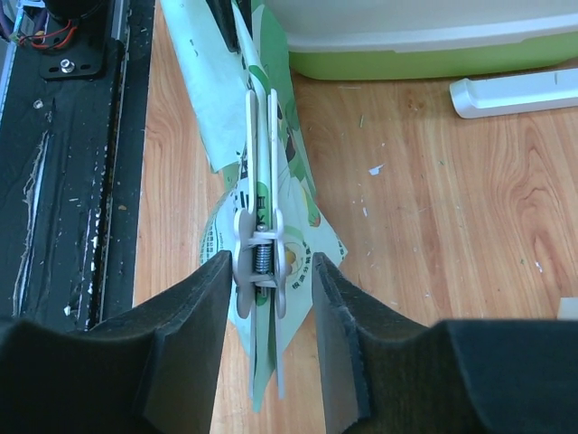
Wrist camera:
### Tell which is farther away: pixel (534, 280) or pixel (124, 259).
pixel (124, 259)

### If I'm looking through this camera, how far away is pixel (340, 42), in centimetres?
~27.2 centimetres

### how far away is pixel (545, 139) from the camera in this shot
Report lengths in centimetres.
~32.7 centimetres

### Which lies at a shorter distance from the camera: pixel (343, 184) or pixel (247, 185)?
pixel (247, 185)

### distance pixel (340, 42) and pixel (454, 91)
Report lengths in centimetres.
~12.2 centimetres

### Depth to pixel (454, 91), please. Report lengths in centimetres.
~31.6 centimetres

